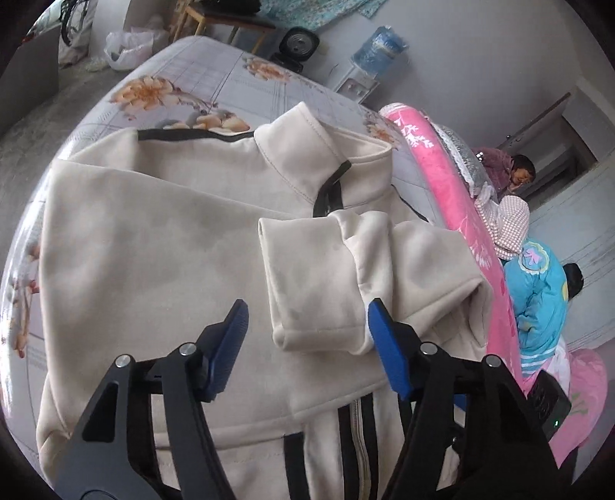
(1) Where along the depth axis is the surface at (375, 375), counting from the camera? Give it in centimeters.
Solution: 17.9 cm
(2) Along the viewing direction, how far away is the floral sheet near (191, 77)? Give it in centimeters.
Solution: 23.5 cm
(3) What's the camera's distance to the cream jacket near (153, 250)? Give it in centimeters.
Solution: 13.1 cm
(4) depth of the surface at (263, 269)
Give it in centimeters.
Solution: 17.2 cm
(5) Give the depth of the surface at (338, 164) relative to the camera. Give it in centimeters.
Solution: 22.1 cm
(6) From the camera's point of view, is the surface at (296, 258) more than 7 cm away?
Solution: yes
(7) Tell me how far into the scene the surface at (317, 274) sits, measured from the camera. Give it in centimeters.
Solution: 16.9 cm
